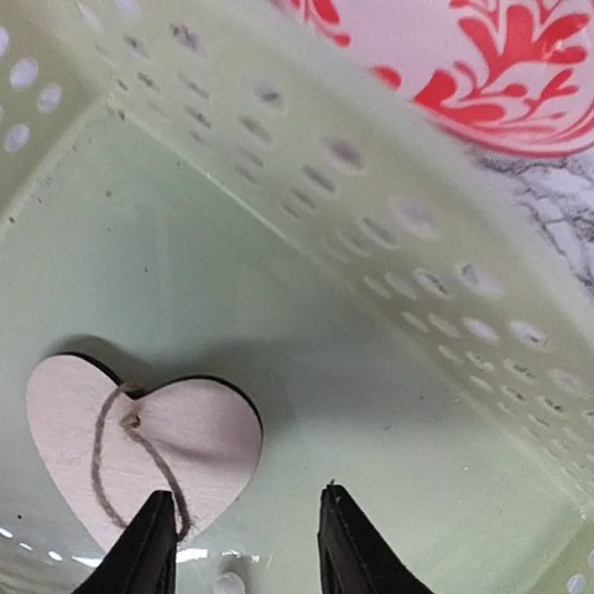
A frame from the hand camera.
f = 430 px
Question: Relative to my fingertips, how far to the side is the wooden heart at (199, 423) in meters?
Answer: The left-right offset of the wooden heart at (199, 423) with respect to the end effector is 0.014 m to the left.

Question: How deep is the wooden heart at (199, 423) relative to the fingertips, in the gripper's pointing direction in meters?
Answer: Ignoring sideways offset, the wooden heart at (199, 423) is ahead of the fingertips along the gripper's axis by 0.033 m.

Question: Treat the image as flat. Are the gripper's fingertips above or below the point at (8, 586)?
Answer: The gripper's fingertips appear above the point at (8, 586) in the image.

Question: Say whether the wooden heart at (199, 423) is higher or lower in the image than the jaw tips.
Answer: In the image, the wooden heart at (199, 423) appears higher than the jaw tips.

